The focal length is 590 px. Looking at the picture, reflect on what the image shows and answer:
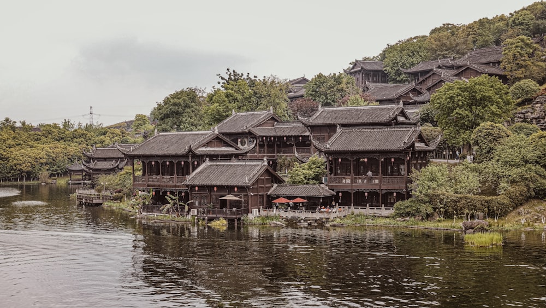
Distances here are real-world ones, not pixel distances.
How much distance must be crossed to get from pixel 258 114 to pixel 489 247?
40118mm

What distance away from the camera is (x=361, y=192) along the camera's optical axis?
56.5 metres

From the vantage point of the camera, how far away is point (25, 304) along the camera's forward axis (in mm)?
28141

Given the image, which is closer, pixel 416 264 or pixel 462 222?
pixel 416 264

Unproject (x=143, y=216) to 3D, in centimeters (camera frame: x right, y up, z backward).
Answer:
(-1307, -630, -5988)

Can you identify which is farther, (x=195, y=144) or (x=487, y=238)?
(x=195, y=144)

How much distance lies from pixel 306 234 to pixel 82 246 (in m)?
17.0

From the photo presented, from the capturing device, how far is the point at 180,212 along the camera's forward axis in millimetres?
57594

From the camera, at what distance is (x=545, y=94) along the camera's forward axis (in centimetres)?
6756

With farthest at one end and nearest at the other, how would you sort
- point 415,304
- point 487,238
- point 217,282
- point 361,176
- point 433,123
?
point 433,123
point 361,176
point 487,238
point 217,282
point 415,304

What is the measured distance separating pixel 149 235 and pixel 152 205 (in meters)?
12.3

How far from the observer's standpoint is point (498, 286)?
98.5ft

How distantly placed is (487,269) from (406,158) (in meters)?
20.6

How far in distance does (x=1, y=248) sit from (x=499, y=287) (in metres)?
33.7

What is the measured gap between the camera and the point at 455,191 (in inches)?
1972

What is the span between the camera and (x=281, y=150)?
72688mm

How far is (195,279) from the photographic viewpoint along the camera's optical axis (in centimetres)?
3259

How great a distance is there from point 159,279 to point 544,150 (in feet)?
113

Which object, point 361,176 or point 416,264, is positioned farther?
point 361,176

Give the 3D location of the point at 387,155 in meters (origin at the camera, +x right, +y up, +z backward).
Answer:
(10.43, -0.15, -53.66)

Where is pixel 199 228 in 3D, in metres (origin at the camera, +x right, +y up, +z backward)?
(-6.40, -6.43, -51.19)

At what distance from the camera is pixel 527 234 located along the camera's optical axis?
43.8m

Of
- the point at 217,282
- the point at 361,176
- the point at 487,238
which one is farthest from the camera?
the point at 361,176
